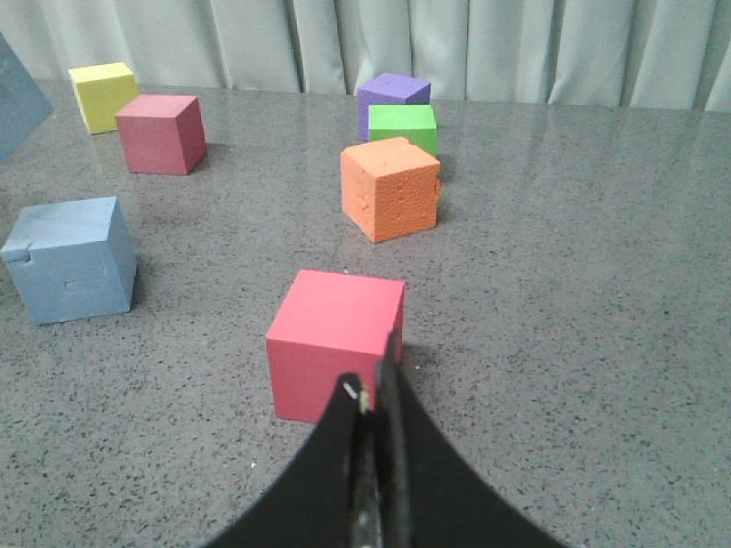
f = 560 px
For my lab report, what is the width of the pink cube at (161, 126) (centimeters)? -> 8.2 centimeters.
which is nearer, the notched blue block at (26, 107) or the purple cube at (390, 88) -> The notched blue block.
